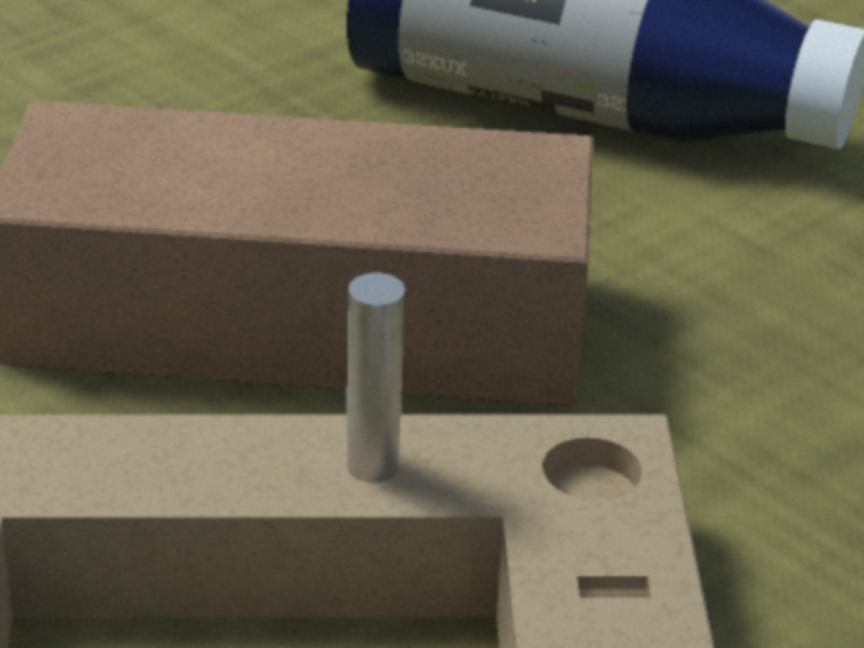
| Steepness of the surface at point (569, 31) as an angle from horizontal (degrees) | 62 |
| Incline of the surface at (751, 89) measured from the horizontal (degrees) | 80 |
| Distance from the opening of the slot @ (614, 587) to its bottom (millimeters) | 3 |
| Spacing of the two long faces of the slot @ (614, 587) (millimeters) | 6 |
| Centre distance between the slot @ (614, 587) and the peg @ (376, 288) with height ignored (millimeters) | 56 |
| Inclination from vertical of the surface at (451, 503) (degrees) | 90 |
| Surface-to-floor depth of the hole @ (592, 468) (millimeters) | 7 |
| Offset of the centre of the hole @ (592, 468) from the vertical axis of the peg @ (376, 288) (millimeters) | 43 |
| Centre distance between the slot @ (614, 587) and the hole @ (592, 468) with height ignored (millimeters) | 34 |
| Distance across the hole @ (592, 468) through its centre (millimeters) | 19 |
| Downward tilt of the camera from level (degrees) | 36 |
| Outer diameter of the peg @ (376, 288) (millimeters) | 10 |
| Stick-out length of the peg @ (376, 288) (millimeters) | 42 |
